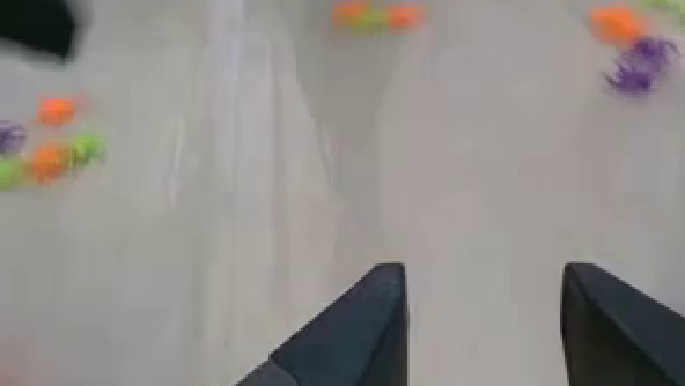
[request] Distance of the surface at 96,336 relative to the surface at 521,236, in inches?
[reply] 7.9 in.
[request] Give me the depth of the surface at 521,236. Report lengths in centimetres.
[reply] 36.1 cm.
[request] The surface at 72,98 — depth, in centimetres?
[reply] 48.3 cm.
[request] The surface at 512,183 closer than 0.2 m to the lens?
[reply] No.
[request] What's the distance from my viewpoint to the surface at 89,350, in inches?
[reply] 13.3 in.
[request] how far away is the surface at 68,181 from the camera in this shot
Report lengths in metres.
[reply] 0.432 m.
